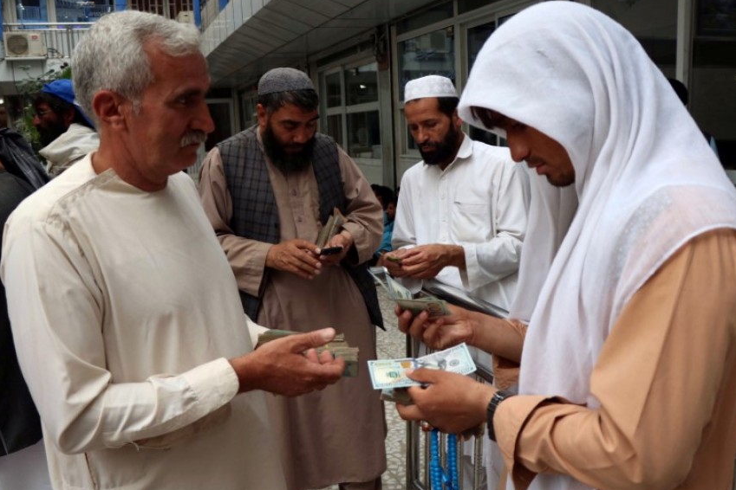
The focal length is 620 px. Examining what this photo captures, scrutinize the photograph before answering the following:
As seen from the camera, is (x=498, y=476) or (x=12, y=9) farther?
(x=12, y=9)

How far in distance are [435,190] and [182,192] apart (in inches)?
62.7

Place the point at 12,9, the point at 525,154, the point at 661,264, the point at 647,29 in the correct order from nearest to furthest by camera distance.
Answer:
the point at 661,264
the point at 525,154
the point at 647,29
the point at 12,9

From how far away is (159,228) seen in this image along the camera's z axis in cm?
151

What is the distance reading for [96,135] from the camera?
351 cm

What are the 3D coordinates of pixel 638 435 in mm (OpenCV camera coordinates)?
(414, 292, 949)

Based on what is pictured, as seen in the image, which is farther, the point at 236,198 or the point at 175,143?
the point at 236,198

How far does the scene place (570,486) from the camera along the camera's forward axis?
1.16 meters

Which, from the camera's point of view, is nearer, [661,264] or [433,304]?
[661,264]

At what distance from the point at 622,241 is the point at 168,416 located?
974 millimetres

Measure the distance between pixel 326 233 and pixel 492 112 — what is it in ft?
4.47

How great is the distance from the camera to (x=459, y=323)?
1670 mm

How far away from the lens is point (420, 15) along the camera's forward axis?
322 inches

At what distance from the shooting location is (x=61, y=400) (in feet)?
4.14

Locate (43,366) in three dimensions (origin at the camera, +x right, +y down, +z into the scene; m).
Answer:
(-0.66, 0.25, 1.27)

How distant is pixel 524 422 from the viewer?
111 cm

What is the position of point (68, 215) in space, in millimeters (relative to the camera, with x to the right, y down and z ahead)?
(-641, -62, 1343)

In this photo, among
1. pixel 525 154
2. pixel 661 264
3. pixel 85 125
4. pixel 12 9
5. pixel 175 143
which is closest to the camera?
pixel 661 264

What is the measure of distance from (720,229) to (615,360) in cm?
25

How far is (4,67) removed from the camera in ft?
68.0

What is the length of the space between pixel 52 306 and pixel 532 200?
108 centimetres

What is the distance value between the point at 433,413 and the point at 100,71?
104 centimetres

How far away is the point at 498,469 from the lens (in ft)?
5.12
